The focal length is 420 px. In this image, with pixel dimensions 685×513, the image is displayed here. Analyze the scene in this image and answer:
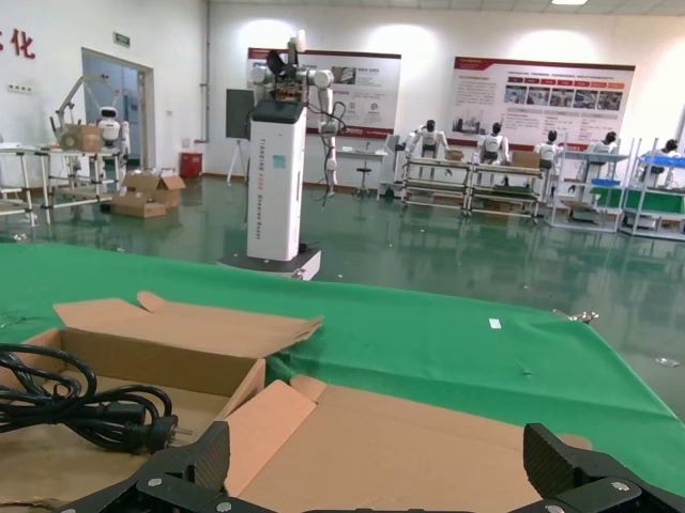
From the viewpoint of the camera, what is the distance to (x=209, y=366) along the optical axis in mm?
461

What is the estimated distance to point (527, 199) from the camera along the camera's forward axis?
563.6 centimetres

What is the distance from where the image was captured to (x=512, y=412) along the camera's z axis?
0.470 m

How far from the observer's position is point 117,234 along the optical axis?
3.985 m

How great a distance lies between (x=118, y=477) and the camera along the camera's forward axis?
0.344 meters

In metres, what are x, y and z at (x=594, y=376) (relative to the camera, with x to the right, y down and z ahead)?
(0.332, 0.157, 0.552)

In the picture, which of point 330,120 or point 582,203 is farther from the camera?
point 582,203

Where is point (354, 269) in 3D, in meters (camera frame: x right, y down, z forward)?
(0.082, 0.088, 3.460)

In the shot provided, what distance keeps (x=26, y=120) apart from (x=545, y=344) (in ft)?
19.025

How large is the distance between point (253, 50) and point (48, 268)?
655.0cm

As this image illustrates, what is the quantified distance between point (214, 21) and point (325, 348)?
738.2 centimetres

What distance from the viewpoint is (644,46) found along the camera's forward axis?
554.8 centimetres

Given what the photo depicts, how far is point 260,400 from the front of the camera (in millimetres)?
388

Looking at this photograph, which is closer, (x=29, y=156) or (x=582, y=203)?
(x=29, y=156)

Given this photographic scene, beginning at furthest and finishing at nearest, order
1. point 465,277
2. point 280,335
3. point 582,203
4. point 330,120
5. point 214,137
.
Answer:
point 214,137 → point 582,203 → point 465,277 → point 330,120 → point 280,335

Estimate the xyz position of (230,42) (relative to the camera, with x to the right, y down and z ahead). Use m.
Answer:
(-1.780, -3.389, 6.490)

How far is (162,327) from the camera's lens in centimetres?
57.1

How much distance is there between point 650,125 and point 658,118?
0.132 m

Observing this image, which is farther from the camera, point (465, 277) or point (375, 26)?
point (375, 26)

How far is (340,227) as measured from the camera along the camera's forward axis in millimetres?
4740

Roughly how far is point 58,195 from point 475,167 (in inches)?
205.05

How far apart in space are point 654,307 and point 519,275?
98.1 centimetres

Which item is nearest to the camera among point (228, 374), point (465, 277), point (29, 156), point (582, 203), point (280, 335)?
point (228, 374)
